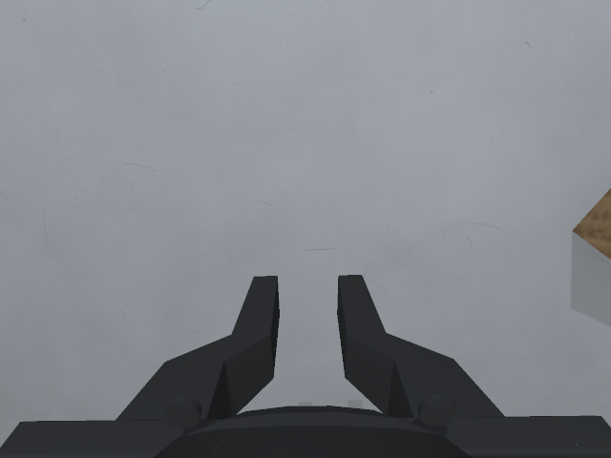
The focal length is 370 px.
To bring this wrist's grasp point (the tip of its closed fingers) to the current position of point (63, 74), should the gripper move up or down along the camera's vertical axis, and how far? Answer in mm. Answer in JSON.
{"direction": "up", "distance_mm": 79}

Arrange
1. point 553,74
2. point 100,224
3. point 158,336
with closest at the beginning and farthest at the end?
1. point 553,74
2. point 100,224
3. point 158,336

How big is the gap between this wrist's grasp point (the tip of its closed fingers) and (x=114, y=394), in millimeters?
188

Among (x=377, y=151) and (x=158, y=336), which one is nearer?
(x=377, y=151)

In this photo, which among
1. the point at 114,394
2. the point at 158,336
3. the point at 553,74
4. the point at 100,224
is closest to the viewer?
the point at 553,74

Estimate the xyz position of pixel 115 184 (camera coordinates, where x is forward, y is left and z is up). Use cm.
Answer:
(16.3, 8.4, 2.0)

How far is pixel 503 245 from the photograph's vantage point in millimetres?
165

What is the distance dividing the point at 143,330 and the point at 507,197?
0.192 meters

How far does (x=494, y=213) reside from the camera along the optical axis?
15.8 centimetres

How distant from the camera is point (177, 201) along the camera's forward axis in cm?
16.5

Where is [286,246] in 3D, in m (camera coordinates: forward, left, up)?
(0.172, 0.009, -0.008)

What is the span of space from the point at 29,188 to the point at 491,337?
233 millimetres

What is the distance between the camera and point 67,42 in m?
0.138

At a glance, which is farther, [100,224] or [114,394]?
[114,394]

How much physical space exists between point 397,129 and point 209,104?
7.5 cm

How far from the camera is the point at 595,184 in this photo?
0.150m

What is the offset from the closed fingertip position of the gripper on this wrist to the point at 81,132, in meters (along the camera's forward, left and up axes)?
(0.050, 0.094, 0.059)

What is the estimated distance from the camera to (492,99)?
0.454 feet

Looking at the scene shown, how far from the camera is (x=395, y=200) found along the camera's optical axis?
0.159m

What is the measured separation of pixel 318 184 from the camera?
0.157 meters

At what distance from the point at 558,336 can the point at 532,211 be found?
7.5 cm

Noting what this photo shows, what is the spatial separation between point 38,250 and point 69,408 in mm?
118

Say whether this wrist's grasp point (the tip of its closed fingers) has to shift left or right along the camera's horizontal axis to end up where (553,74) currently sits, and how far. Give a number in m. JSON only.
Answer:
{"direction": "right", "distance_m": 0.089}

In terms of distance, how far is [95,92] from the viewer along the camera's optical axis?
14.6 cm

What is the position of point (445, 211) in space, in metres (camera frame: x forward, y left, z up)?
(0.159, -0.061, 0.008)

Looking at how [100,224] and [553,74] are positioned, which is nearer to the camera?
[553,74]

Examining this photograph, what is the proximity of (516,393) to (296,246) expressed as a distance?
151mm
